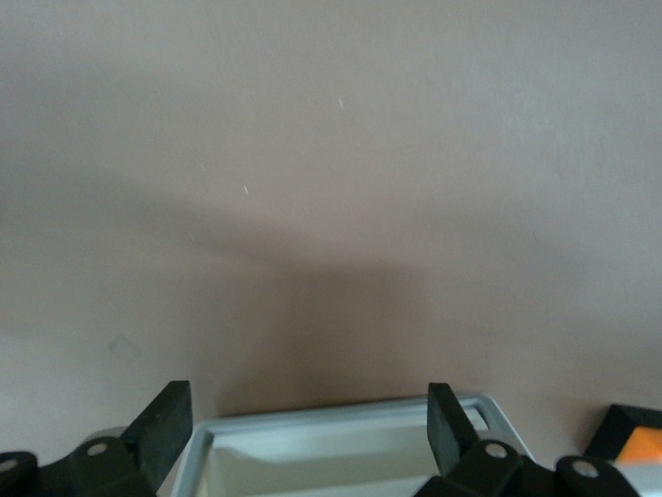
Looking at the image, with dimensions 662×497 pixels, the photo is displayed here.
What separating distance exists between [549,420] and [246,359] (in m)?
0.317

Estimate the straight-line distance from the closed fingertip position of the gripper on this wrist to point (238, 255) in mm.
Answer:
186

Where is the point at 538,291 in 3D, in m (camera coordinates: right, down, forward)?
(0.182, 0.034, 0.355)

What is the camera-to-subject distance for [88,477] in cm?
9.3

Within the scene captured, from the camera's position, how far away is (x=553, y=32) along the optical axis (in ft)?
0.914

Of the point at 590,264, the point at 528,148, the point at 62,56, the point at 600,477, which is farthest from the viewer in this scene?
the point at 590,264

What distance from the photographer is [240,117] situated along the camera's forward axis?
0.946ft

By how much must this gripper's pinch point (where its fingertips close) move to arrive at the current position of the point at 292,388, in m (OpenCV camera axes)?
(-0.029, 0.066, 0.214)

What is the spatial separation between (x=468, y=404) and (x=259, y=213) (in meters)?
0.265

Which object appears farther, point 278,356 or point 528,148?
point 278,356

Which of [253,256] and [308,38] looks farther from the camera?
[253,256]

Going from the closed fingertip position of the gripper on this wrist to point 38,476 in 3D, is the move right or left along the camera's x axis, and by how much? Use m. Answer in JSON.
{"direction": "left", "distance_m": 0.063}

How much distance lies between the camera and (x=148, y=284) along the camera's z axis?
332 mm

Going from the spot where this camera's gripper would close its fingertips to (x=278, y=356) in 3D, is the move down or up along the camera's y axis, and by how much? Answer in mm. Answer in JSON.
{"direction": "down", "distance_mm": 32}

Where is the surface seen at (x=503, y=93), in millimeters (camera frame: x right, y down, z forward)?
(124, -116, 292)

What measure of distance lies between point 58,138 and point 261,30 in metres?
0.165

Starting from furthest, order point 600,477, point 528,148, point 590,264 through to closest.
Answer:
point 590,264, point 528,148, point 600,477

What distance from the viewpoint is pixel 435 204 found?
12.59 inches

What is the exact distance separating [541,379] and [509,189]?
7.88 inches

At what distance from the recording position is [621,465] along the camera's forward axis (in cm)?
39.3

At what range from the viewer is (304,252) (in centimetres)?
32.9

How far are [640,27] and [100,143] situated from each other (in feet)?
1.290

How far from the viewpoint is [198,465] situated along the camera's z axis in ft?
1.082

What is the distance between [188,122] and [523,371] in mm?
370

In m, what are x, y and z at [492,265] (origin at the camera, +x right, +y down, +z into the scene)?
(0.136, 0.011, 0.343)

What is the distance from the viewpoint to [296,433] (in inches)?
14.41

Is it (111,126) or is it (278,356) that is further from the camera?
(278,356)
